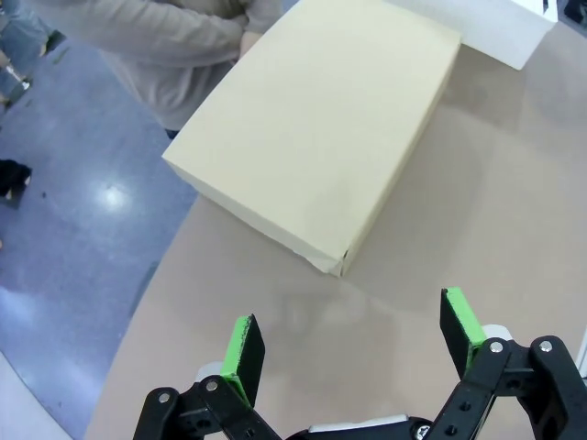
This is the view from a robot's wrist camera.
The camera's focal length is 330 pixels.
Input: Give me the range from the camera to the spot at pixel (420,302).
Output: ~38.1 cm
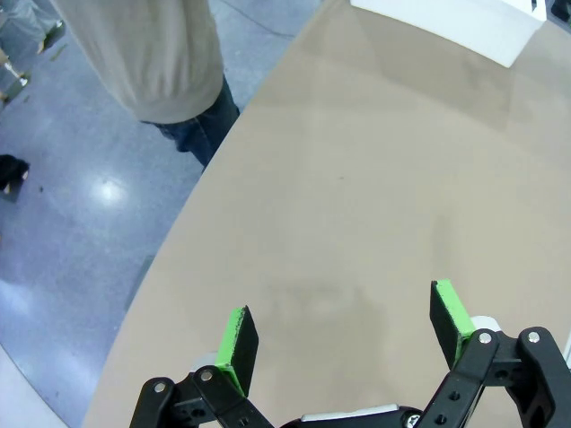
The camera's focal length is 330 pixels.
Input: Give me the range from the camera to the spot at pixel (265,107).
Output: ~47.8 cm
